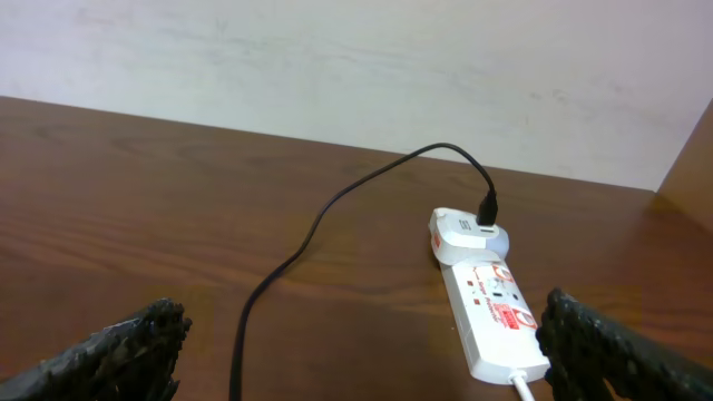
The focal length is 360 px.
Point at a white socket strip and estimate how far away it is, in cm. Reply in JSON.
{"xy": [496, 324], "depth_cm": 28.3}
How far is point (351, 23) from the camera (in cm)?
52.5
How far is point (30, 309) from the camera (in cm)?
27.2
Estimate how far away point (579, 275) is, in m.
0.400
